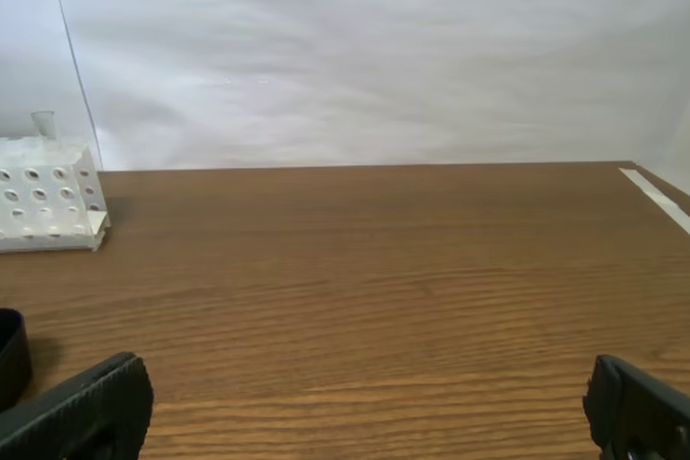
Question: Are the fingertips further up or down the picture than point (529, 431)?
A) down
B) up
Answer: B) up

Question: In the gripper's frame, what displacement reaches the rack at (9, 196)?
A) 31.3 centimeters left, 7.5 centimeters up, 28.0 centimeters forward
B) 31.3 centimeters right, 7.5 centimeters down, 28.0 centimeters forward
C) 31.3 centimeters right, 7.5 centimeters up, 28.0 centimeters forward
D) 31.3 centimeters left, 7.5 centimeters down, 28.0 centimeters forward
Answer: D) 31.3 centimeters left, 7.5 centimeters down, 28.0 centimeters forward

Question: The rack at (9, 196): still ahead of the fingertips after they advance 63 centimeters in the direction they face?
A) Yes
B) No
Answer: B) No

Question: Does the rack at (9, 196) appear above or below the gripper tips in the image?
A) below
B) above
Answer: B) above

